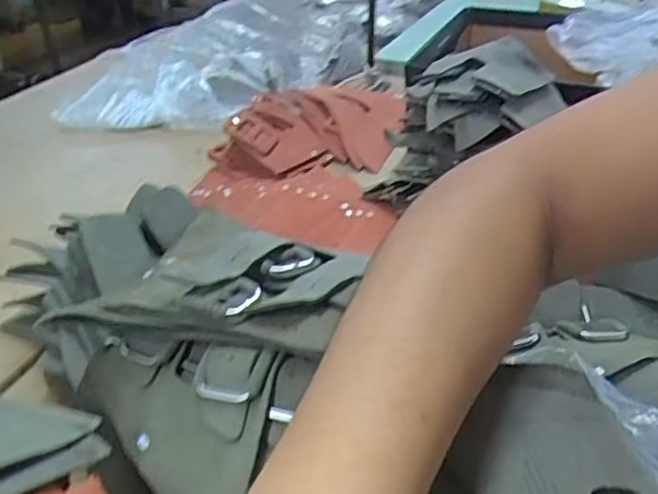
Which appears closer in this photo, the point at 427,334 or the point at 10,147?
the point at 427,334

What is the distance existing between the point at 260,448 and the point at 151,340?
0.098 metres

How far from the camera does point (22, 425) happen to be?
1.028 ft

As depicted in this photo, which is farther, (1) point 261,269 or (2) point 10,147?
(2) point 10,147

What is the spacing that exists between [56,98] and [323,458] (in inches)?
40.02

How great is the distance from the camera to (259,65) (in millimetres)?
960

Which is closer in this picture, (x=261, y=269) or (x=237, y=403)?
(x=237, y=403)

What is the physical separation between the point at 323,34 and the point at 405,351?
1072mm

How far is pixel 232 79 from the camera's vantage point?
3.023 feet

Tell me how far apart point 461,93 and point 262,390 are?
35.3 cm

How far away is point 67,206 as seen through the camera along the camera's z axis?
0.786 m

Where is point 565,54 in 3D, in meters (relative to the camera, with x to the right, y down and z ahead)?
(0.274, -0.223, 0.722)

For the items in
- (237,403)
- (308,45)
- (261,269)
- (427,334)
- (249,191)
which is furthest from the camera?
(308,45)

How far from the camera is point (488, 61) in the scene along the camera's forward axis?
23.60 inches

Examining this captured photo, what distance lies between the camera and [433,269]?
23.9 cm

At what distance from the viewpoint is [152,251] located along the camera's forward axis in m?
0.492

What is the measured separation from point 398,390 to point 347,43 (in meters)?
0.893

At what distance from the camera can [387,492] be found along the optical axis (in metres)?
0.174

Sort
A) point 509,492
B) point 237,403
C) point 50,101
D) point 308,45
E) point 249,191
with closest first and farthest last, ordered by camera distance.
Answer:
point 509,492, point 237,403, point 249,191, point 50,101, point 308,45

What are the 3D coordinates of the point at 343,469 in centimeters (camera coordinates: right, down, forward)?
(0.4, 6.3, 17.6)

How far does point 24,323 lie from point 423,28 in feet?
2.882

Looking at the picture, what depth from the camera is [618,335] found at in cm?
45.3

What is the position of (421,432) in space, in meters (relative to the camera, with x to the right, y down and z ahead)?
(0.028, 0.057, 0.191)
